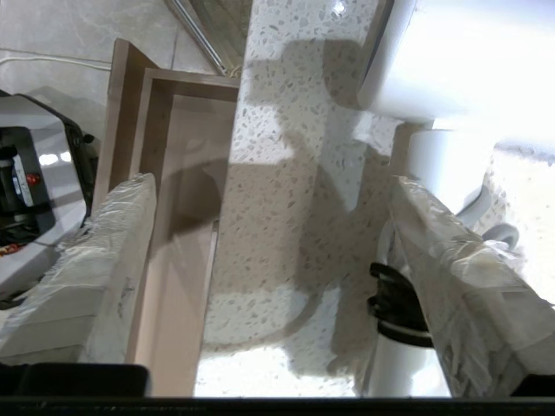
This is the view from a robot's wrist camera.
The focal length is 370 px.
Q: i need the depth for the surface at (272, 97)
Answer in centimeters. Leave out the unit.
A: 26.2
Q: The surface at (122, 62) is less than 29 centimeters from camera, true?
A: No.
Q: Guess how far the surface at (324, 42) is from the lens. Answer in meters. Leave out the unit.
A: 0.268
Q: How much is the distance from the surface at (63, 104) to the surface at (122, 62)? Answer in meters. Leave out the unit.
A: 0.579
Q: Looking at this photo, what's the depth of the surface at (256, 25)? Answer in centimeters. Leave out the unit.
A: 25.5
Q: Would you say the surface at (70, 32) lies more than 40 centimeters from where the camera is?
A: Yes.
